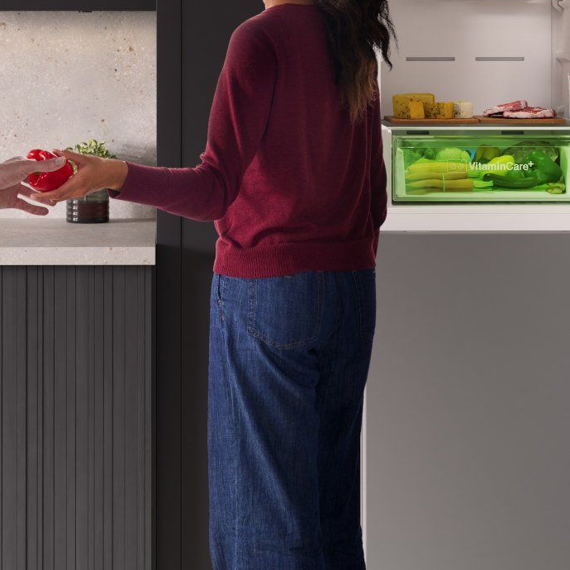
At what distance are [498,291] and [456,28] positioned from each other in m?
0.66

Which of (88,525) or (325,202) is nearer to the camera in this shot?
(325,202)

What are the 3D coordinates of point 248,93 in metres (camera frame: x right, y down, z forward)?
(-0.06, -0.33, 2.46)

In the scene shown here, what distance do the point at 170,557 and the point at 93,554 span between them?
17 cm

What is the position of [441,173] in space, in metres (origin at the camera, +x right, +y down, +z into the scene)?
(0.36, -0.25, 3.29)

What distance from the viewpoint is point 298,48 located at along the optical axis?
2.50 meters

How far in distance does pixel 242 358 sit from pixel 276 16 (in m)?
0.61

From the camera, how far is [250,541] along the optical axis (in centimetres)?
260

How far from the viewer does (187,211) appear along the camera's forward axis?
2.46 metres

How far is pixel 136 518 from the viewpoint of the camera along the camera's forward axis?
3.18 metres

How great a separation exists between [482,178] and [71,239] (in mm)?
955

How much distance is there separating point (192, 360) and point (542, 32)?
1157mm

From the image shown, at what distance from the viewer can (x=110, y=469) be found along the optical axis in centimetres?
316

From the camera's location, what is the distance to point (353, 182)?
8.42 feet

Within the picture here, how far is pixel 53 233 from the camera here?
3.37 metres

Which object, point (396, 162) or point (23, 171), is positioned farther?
point (396, 162)

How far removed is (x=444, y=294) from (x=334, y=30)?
830 mm

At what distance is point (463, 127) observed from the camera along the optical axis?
3.23 meters

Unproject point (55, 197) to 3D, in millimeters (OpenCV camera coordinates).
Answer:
(-398, -153, 2465)

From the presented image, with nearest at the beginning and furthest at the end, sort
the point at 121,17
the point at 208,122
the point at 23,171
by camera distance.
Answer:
the point at 23,171 < the point at 208,122 < the point at 121,17

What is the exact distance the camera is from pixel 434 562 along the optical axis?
3.22 meters

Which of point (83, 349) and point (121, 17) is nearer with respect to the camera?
point (83, 349)

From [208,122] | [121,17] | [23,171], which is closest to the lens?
[23,171]
